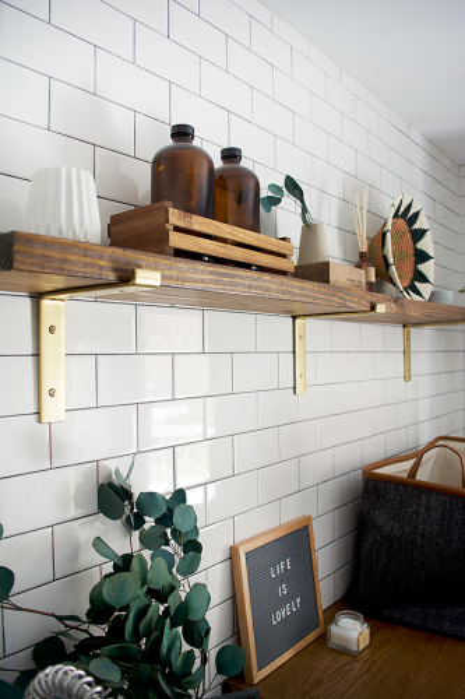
The green foliage sprig at (x=289, y=193) — how wide is it in reality?

3.8 inches

Say which is nearer to the lens: the small white jar or the wooden crate at (x=197, y=238).

The wooden crate

What's the tall amber bottle at (x=185, y=174)'s width?

3.5 inches

I'm trying to tell which is farther from the camera, the small white bud vase at (x=63, y=204) or the reed diffuser.

The reed diffuser

